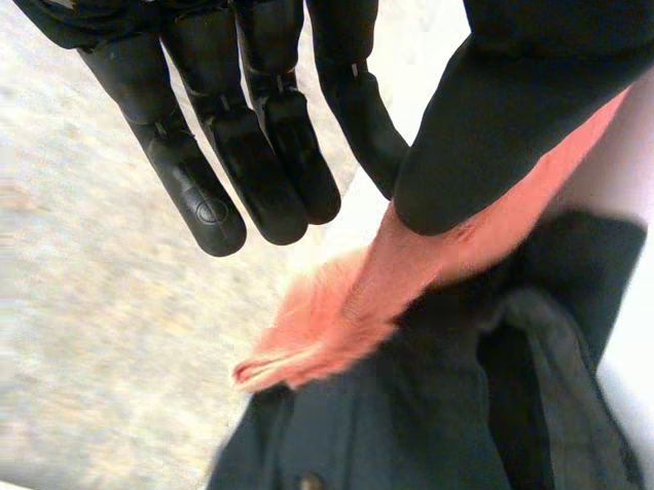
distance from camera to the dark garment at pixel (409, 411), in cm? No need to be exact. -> I'd estimate 22 centimetres.
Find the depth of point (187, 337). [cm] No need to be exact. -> Somewhere near 60 centimetres.
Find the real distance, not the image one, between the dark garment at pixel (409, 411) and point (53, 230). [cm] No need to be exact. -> They're about 54 centimetres apart.
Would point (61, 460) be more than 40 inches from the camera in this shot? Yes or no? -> no
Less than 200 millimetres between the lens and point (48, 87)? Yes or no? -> no
